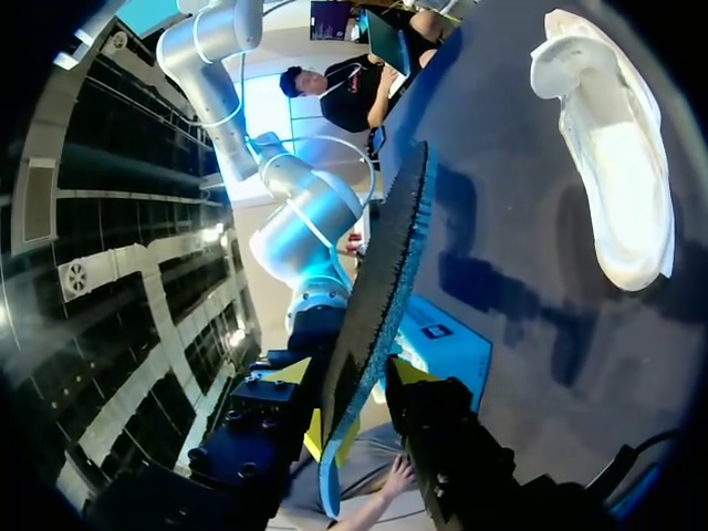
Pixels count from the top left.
The actual distance between the spot at (201, 342) and the spot at (408, 310) is close to 549.0 centimetres.
The range from the camera to the spot at (201, 342) is 442.8 centimetres.
Relative to the camera, the spot at (447, 267) sits at a depth of 52.3 centimetres.
Straight-line distance, the spot at (447, 267) to the spot at (165, 214): 505.4 centimetres.
Comparing how far the spot at (165, 214) and the spot at (408, 310) are from the camera, the nearer is the spot at (408, 310).
Measured in 3D, the distance from the spot at (158, 190) to the spot at (268, 363) is 497.7 centimetres.
The range from the camera to the spot at (158, 190) is 316.0 centimetres.
